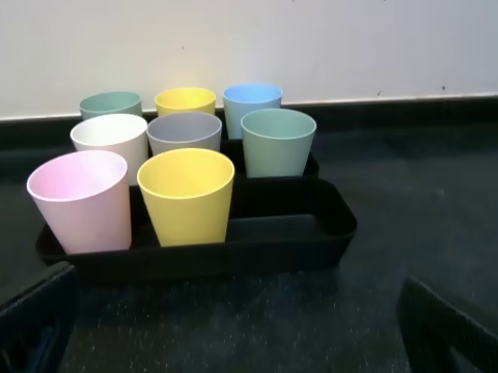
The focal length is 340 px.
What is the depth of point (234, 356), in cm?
22.8
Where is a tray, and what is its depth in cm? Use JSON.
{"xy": [292, 223], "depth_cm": 34.2}
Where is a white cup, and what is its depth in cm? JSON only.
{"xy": [111, 133], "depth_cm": 36.1}
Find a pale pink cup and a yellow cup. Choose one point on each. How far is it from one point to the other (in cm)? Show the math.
Pale pink cup: at (79, 182), depth: about 30.0 cm
Yellow cup: at (185, 175), depth: about 30.4 cm
Difference in the image plane: about 9.4 cm
Depth difference = 30.4 - 30.0 = 0.4 cm
Distance = sqrt(difference in the image plane^2 + depth difference^2) = sqrt(9.4^2 + 0.4^2) = 9.4 cm
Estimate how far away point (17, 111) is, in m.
0.491
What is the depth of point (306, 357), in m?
0.226
